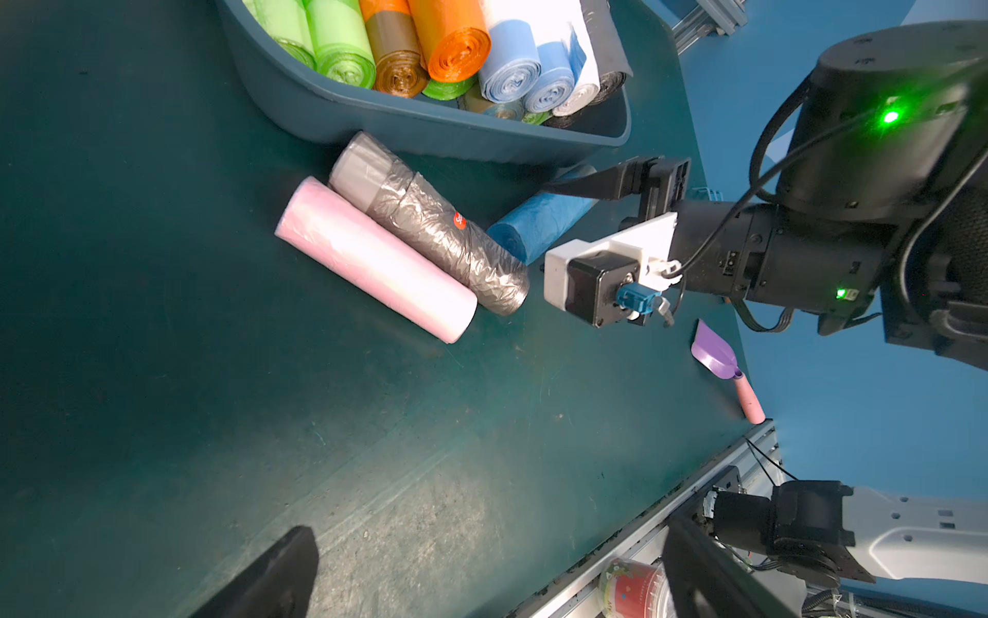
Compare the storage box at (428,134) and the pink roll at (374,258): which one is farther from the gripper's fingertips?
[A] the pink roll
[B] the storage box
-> [B] the storage box
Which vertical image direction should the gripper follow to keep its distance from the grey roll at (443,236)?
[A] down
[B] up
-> [A] down
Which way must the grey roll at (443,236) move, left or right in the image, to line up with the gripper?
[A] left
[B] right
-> [B] right
